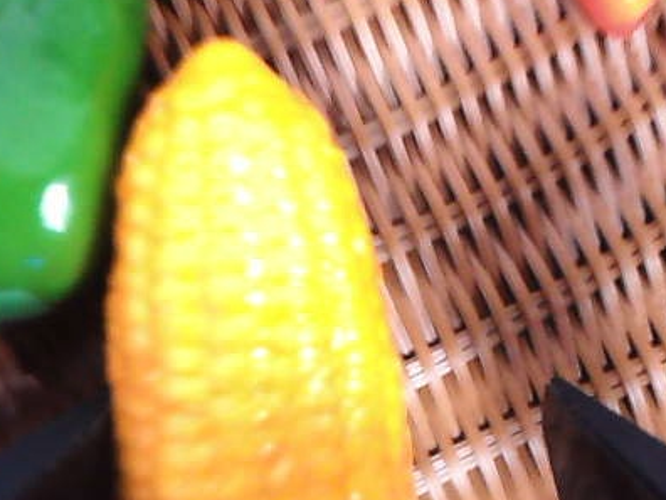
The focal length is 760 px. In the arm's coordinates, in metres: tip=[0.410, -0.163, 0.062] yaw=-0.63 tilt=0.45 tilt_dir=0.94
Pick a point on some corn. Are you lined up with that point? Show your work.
Corn: at (258, 356)
Spot straight below the gripper: (343, 403)
Offset right in the image: about -0.011 m
Offset up in the image: about 0.009 m
Image right, in the arm's axes = (cos(yaw), sin(yaw)) = (cos(-0.63), sin(-0.63)) = (0.808, -0.589)
Image up, in the arm's axes = (-sin(yaw), cos(yaw)) = (0.589, 0.808)
Move = offset right * image right + offset up * image up = -0.011 * (0.808, -0.589) + 0.009 * (0.589, 0.808) = (-0.004, 0.014) m
Target = tip + move = (0.410, -0.163) + (-0.004, 0.014) = (0.406, -0.149) m
Length of the move = sqrt((-0.004)^2 + 0.014^2) = 0.015 m
Lined up (within 0.02 m)? 0.015 < 0.02, so yes
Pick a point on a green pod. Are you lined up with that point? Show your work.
Green pod: at (41, 101)
Spot straight below the gripper: (343, 403)
Offset right in the image: about -0.046 m
Offset up in the image: about 0.047 m
Image right, in the arm's axes = (cos(yaw), sin(yaw)) = (cos(-0.63), sin(-0.63)) = (0.808, -0.589)
Image up, in the arm's axes = (-sin(yaw), cos(yaw)) = (0.589, 0.808)
Move = offset right * image right + offset up * image up = -0.046 * (0.808, -0.589) + 0.047 * (0.589, 0.808) = (-0.009, 0.065) m
Target = tip + move = (0.410, -0.163) + (-0.009, 0.065) = (0.401, -0.098) m
Length of the move = sqrt((-0.009)^2 + 0.065^2) = 0.066 m
Lined up (within 0.02 m)? 0.066 >= 0.02, so no
